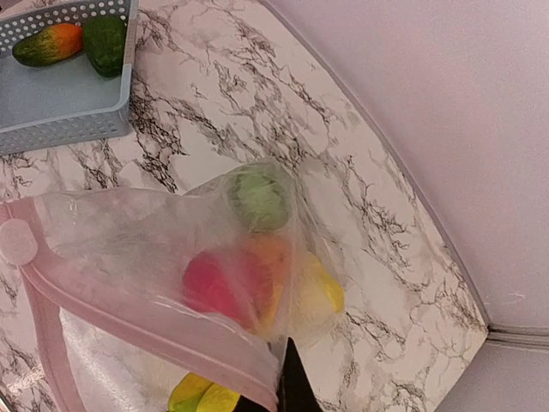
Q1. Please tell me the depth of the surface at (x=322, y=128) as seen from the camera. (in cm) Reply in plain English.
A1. The depth of the surface at (x=322, y=128) is 43.6 centimetres.

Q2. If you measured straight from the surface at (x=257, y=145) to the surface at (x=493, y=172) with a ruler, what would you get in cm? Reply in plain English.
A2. The surface at (x=257, y=145) and the surface at (x=493, y=172) are 34.7 centimetres apart.

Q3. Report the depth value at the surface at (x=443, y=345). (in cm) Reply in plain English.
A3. The distance from the camera to the surface at (x=443, y=345) is 41.3 centimetres.

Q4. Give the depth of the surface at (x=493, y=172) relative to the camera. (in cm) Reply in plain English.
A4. Along the camera's viewing axis, the surface at (x=493, y=172) is 33.9 centimetres out.

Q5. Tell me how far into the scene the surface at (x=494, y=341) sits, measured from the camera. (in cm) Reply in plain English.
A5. In this image, the depth of the surface at (x=494, y=341) is roughly 44.0 centimetres.

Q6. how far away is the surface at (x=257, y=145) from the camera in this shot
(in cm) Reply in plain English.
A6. Seen from the camera, the surface at (x=257, y=145) lies at a depth of 40.3 centimetres.

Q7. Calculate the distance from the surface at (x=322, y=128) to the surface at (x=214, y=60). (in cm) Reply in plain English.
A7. Straight-line distance, the surface at (x=322, y=128) to the surface at (x=214, y=60): 19.7 centimetres.

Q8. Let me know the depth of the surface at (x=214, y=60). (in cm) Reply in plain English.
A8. Relative to the camera, the surface at (x=214, y=60) sits at a depth of 41.7 centimetres.

